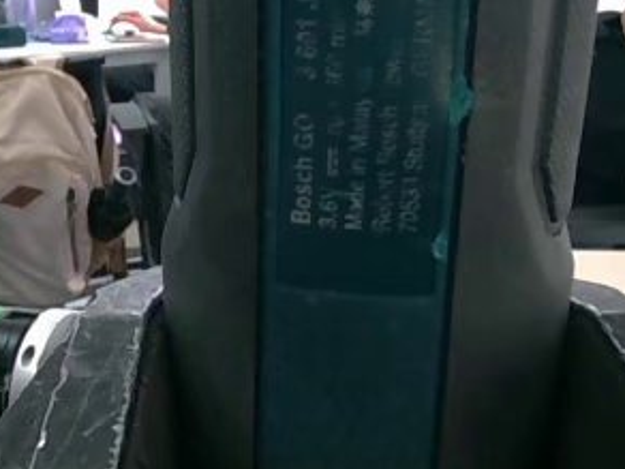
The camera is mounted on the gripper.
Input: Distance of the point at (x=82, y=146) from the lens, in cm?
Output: 127.2 centimeters
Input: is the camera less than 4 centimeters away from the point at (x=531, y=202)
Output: No
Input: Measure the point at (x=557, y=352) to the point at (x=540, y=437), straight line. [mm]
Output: 9 millimeters
